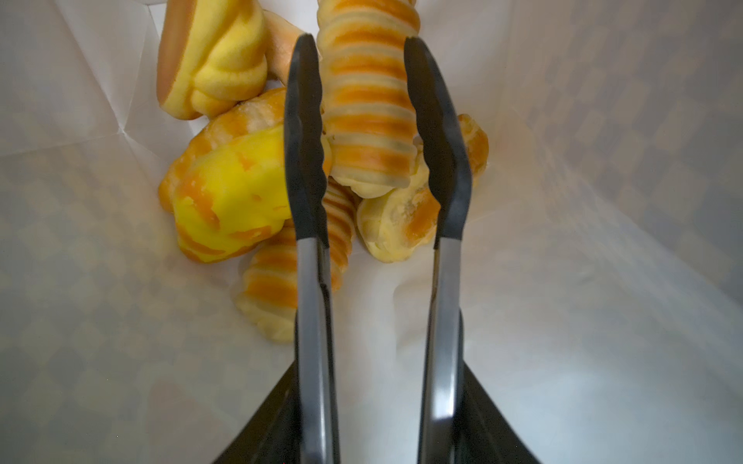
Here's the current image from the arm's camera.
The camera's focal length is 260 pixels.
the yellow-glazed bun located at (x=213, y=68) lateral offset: left 10.5 cm
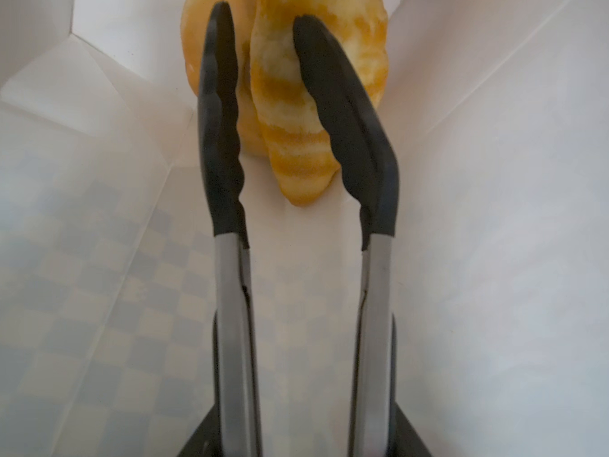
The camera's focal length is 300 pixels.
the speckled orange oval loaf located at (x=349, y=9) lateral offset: right 2.0 cm
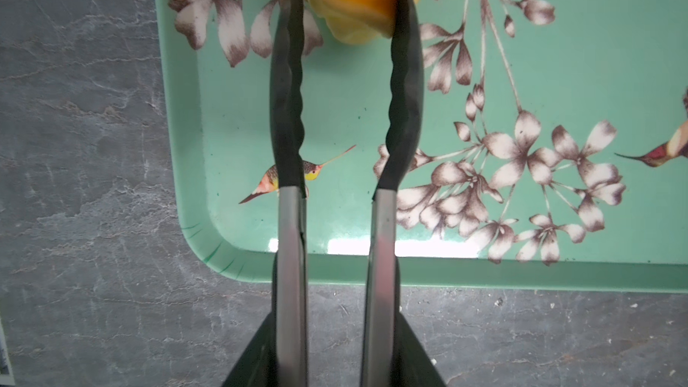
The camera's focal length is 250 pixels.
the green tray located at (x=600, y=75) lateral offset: right 17.0 cm
